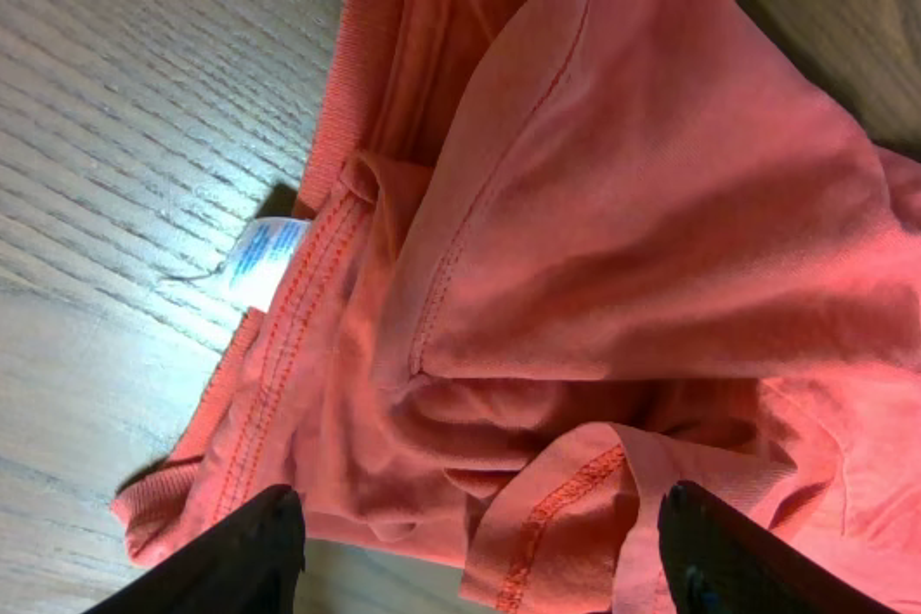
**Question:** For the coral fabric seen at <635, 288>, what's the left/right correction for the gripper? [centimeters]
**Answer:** 4.0 centimeters right.

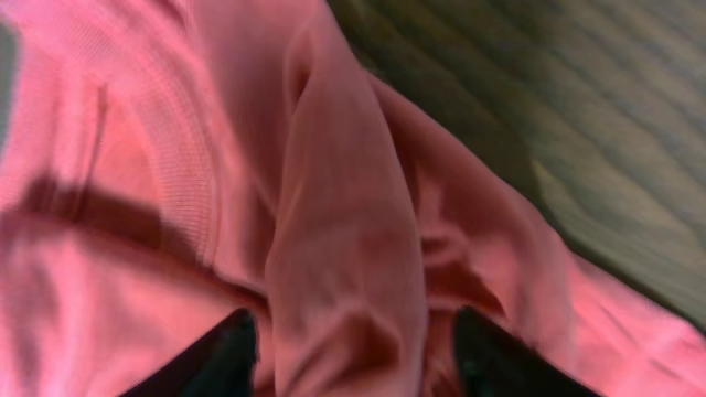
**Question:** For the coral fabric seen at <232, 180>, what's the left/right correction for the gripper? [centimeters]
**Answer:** 3.8 centimeters left.

